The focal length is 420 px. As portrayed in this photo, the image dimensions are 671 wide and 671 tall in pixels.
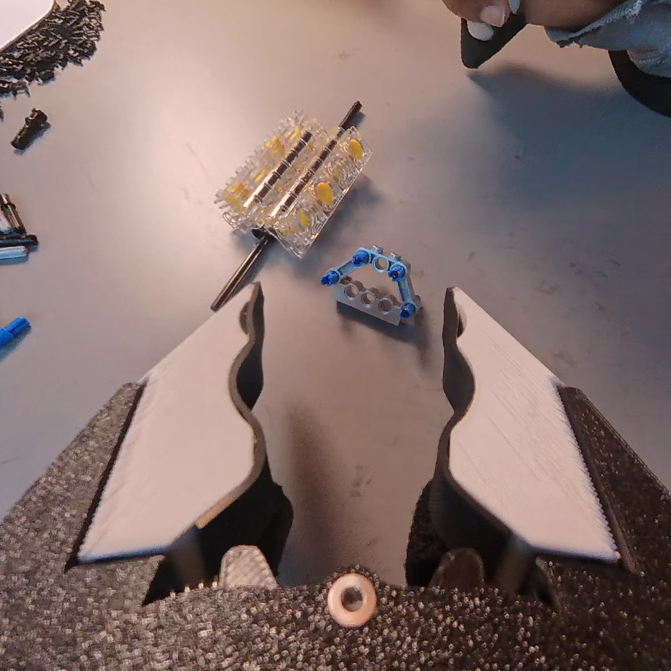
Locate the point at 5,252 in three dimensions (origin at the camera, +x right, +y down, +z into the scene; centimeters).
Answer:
(-14.6, -3.7, 19.6)

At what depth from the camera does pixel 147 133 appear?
0.24 m

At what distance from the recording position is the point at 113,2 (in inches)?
11.43

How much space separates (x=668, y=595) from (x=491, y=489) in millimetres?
26

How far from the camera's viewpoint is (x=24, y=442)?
0.534 feet

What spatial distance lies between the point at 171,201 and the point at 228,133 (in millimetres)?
55

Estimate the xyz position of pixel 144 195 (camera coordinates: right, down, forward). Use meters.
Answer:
(-0.095, -0.071, 0.216)

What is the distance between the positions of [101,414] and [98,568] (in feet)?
0.11

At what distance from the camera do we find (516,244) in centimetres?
20.2

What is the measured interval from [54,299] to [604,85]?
33.5 cm

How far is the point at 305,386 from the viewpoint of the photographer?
17.1 centimetres

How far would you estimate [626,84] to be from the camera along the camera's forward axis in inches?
10.04

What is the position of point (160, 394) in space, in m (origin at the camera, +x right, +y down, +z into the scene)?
(-0.037, 0.013, 0.092)

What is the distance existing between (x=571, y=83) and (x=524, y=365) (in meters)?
0.26

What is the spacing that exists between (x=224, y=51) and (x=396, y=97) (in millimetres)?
114

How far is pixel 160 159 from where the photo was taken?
0.23m

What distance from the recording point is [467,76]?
26.0 centimetres

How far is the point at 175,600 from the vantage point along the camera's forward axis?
2.11 inches
